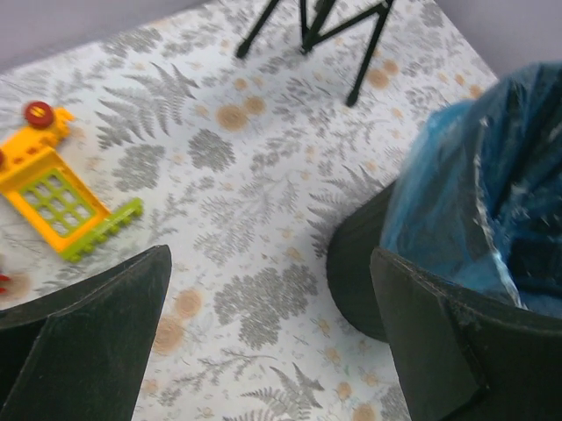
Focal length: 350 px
What is the depth gap between the gripper fingertips and the tripod, along the approach direction only? About 43.6 cm
Left/right offset of the tripod with respect to the end effector? Right 5.3 cm
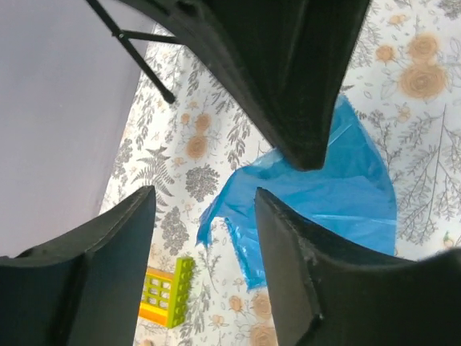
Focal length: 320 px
What is the depth gap between the gripper fingertips and the bag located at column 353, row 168, along the approach direction only? About 1.2 cm
Left/right offset of the bag with respect to the end effector? Right 7.3 cm
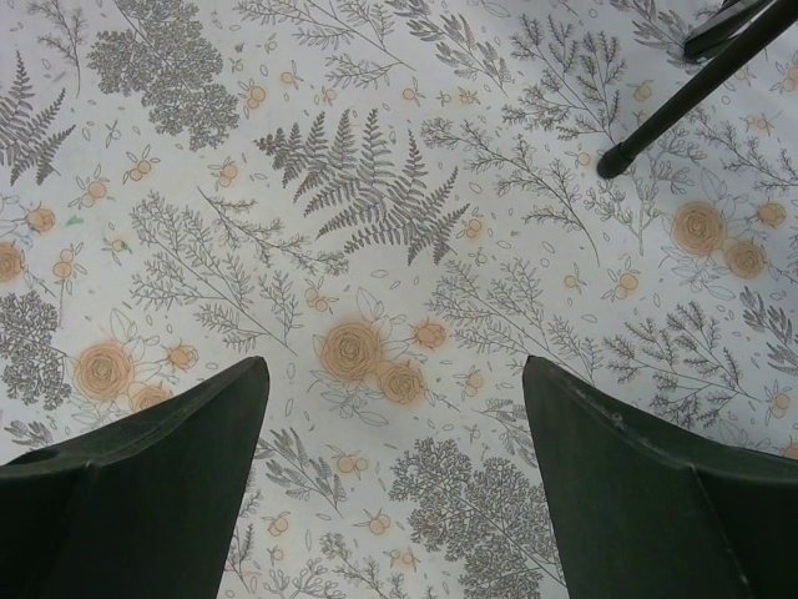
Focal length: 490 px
What is the depth gap between the gripper fingertips and the tripod, along the approach direction only? About 16.7 cm
Left/right offset of the tripod with respect to the end effector? Right 17.0 cm
